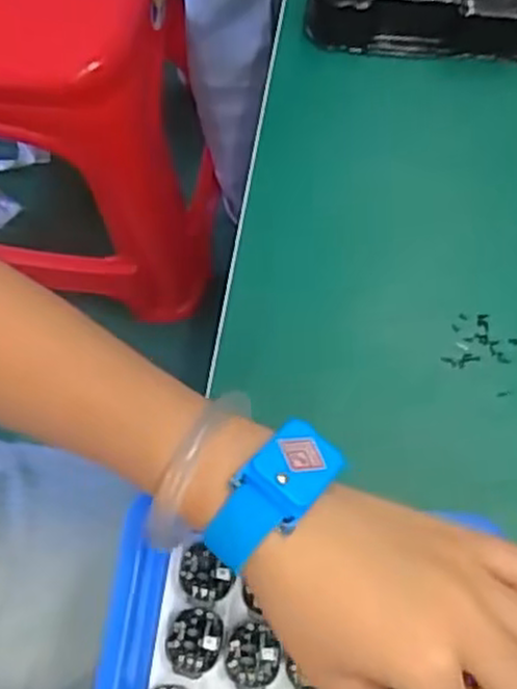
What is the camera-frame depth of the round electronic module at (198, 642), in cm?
34.6
